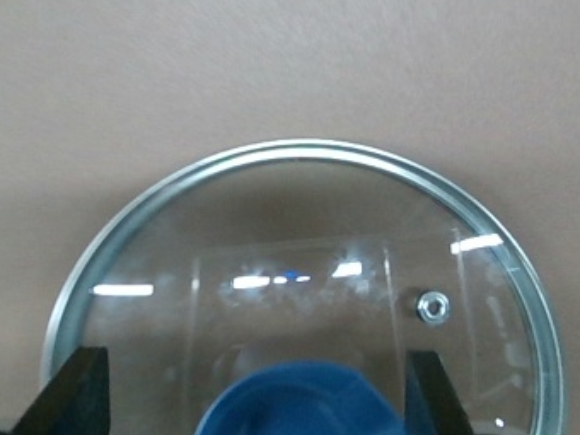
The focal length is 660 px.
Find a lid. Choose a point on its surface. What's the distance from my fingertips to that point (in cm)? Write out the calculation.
Where the fingertips would meet: pixel (257, 375), depth ≈ 16.4 cm
Lid: pixel (277, 253), depth ≈ 21.8 cm
Forward = object depth − fingertip depth = 21.8 − 16.4 = 5.4 cm
Right of the fingertips ≈ 0.3 cm
Down from the fingertips ≈ -2.0 cm
Straight-line distance = √(forward² + right² + down²) = √(5.4² + 0.3² + (-2.0)²) = 5.8 cm
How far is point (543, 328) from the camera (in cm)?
21.7
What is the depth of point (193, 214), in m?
0.218
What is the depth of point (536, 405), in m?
0.219
